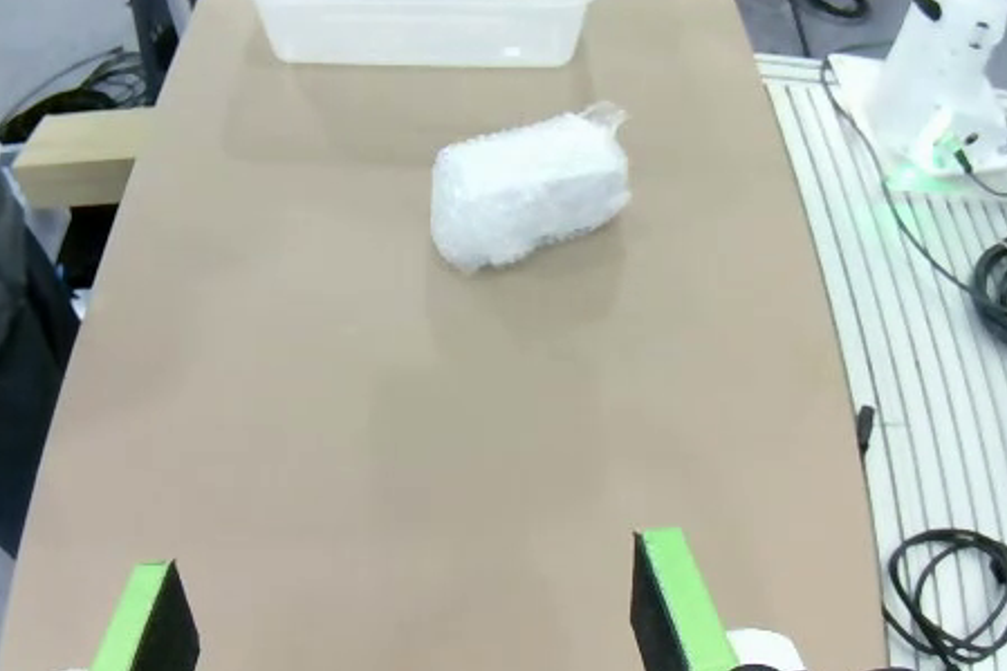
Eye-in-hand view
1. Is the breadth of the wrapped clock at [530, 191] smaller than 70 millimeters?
no
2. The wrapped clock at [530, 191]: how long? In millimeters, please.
154 millimeters
